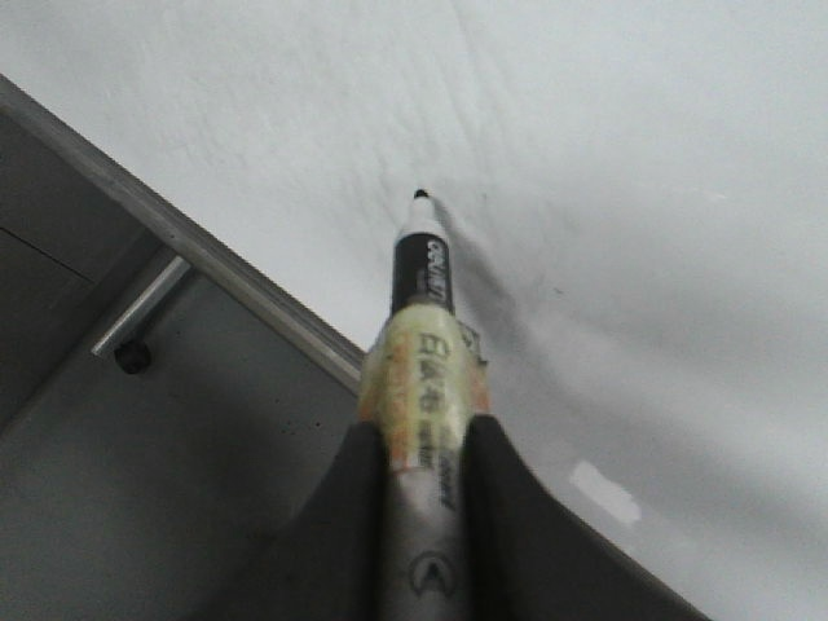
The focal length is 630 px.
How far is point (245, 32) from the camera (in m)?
0.218
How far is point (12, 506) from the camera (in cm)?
125.4
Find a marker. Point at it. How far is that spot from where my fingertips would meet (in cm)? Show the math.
Where the fingertips would meet: pixel (423, 469), depth ≈ 11.7 cm
Marker: pixel (423, 381), depth ≈ 11.7 cm
Forward = object depth - fingertip depth = 11.7 - 11.7 = 0.0 cm
Right of the fingertips ≈ 0.0 cm
Down from the fingertips ≈ -1.6 cm
Distance = sqrt(forward^2 + right^2 + down^2) = sqrt(0.0^2 + 0.0^2 + (-1.6)^2) = 1.6 cm
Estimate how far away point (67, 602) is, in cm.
115.2
